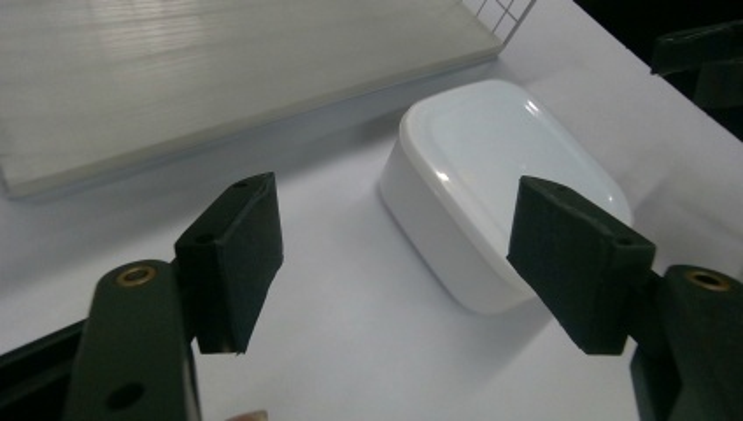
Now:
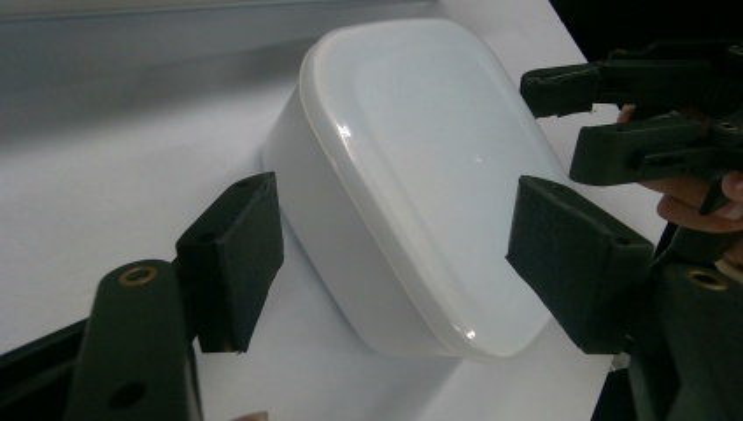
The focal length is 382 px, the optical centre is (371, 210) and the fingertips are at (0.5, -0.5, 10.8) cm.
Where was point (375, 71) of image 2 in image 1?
[447, 120]
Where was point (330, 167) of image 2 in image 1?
[427, 187]
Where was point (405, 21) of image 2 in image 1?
[466, 86]
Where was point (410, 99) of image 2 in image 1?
[473, 134]
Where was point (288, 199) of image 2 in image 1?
[398, 212]
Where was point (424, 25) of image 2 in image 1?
[480, 86]
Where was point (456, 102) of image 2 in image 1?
[507, 134]
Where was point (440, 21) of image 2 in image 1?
[492, 82]
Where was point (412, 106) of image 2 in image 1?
[474, 138]
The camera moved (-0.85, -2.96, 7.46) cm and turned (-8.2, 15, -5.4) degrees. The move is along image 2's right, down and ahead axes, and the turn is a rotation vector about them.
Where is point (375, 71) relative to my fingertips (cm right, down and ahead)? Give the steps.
In image 1: (447, 120)
Lens distortion: small
Corrected for the turn = (447, 120) rotated by (8.2, -15, 5.4) degrees = (358, 65)
Shift in x = 358 - 375 = -17 px
Pixels from centre = 358 - 371 = -13 px
Depth = (focal length * move right - pixels from centre * move ahead) / shift = (382 * (-0.85) - (-13) * 7.46) / (-17) = (-324.7 - (-96.98)) / (-17) = -227.72 / (-17) = 13.4 cm
Right of the camera = (x - centre x) * depth / focal length = (375 - 371) * 13.4 / 382 = 0.1 cm
Down from the camera = (y - centre y) * depth / focal length = (71 - 210) * 13.4 / 382 = -4.9 cm
From the fingertips = (right, down, depth) - fingertips = (0.1, -4.9, 13.4) - (0.5, -0.5, 10.8) = (-0.4, -4.4, 2.6) cm
Would closing now pinch that exact spot? no
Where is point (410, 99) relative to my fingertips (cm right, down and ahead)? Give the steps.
In image 1: (473, 134)
Lens distortion: small
Corrected for the turn = (473, 134) rotated by (8.2, -15, 5.4) degrees = (382, 84)
Shift in x = 382 - 410 = -28 px
Pixels from centre = 382 - 371 = 11 px
Depth = (focal length * move right - pixels from centre * move ahead) / shift = (382 * (-0.85) - 11 * 7.46) / (-28) = (-324.7 - 82.06) / (-28) = -406.76 / (-28) = 14.5 cm
Right of the camera = (x - centre x) * depth / focal length = (410 - 371) * 14.5 / 382 = 1.5 cm
Down from the camera = (y - centre y) * depth / focal length = (99 - 210) * 14.5 / 382 = -4.2 cm
From the fingertips = (right, down, depth) - fingertips = (1.5, -4.2, 14.5) - (0.5, -0.5, 10.8) = (1.0, -3.7, 3.7) cm
Would closing now pinch that exact spot? no
